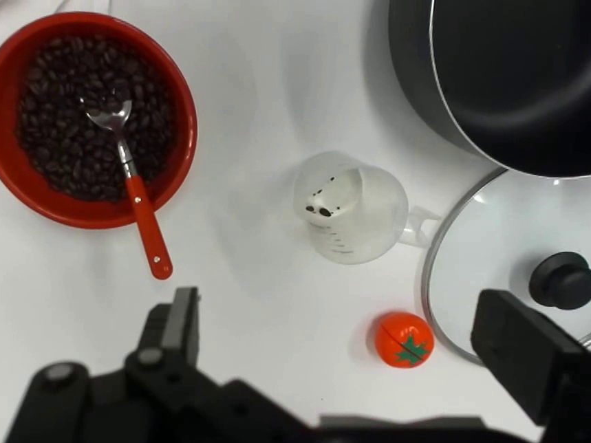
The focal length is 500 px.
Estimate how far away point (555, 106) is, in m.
0.468
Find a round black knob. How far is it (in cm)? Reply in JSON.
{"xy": [563, 283], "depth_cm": 49.4}
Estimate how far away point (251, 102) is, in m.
0.452
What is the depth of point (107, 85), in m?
0.414
